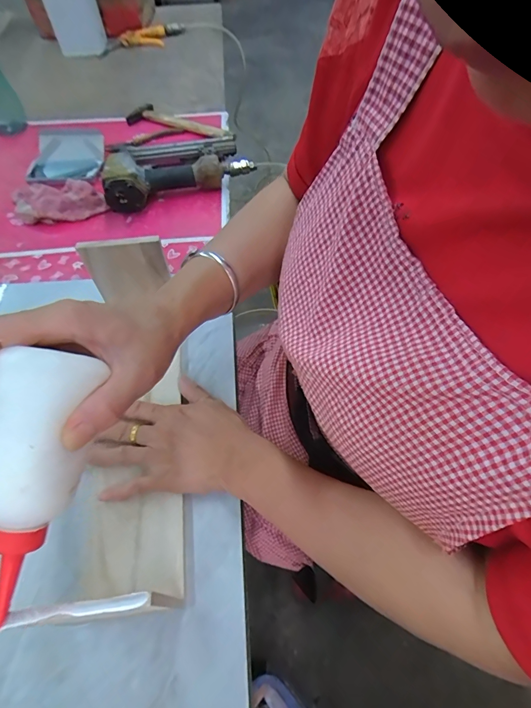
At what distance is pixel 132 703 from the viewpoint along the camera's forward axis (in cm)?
28.2

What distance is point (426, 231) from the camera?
18.5 cm

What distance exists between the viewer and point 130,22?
1060 mm

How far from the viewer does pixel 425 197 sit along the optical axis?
185 mm

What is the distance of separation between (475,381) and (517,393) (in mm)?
15

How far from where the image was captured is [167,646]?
0.30 m

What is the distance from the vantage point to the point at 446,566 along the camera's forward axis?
0.740ft

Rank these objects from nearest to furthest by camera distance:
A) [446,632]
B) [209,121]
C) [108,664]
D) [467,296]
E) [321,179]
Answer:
[467,296] < [446,632] < [321,179] < [108,664] < [209,121]

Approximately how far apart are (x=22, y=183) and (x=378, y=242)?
73.7 cm

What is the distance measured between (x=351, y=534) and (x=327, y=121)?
0.31 m

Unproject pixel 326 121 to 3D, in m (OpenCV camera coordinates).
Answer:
(0.048, -0.184, 0.292)

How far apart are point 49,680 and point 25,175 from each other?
0.76 m

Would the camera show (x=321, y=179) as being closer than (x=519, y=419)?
No

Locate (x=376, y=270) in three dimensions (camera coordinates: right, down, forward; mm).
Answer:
(66, -49, 219)

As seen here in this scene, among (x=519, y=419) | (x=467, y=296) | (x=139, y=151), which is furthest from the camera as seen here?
(x=139, y=151)

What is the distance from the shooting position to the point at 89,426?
216 millimetres

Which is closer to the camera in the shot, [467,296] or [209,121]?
[467,296]

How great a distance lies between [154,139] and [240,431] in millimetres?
676

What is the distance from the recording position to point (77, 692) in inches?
11.22

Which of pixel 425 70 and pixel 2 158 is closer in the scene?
pixel 425 70

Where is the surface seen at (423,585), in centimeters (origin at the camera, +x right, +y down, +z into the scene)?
(9.7, 14.2, 22.6)

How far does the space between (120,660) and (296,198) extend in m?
0.42

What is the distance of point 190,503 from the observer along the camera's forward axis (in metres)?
0.36
